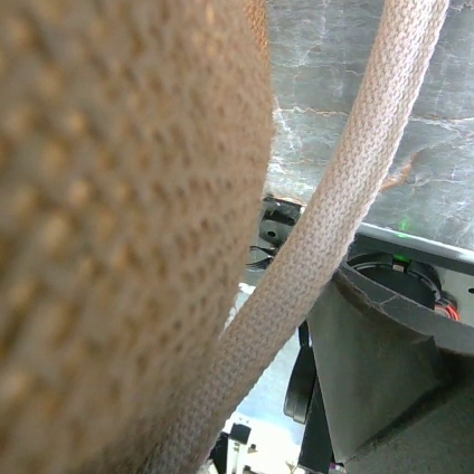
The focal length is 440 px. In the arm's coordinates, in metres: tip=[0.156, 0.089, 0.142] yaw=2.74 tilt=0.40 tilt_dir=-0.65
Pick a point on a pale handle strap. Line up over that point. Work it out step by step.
Pale handle strap: pixel (262, 318)
Going straight down, the gripper lands at: (303, 73)
Gap right in the picture ≈ 0.028 m (measured in the arm's xy plane; from this camera angle, the point appears left of the landing spot)
Gap up in the picture ≈ 0.027 m (measured in the arm's xy plane; from this camera angle, the point appears below the landing spot)
Picture right, in the arm's axes = (cos(yaw), sin(yaw)) = (cos(2.74), sin(2.74)) = (-0.920, 0.391)
Picture up, in the arm's axes = (-sin(yaw), cos(yaw)) = (-0.391, -0.920)
Move = gap right × picture right + gap up × picture up = 0.028 × (-0.920, 0.391) + 0.027 × (-0.391, -0.920) = (-0.036, -0.014) m
Goal = tip + move = (0.156, 0.089) + (-0.036, -0.014) = (0.120, 0.075) m
Length of the move = √((-0.036)² + (-0.014)²) = 0.039 m
Lined up before the move (within 0.02 m)? 0.039 ≥ 0.02, so no
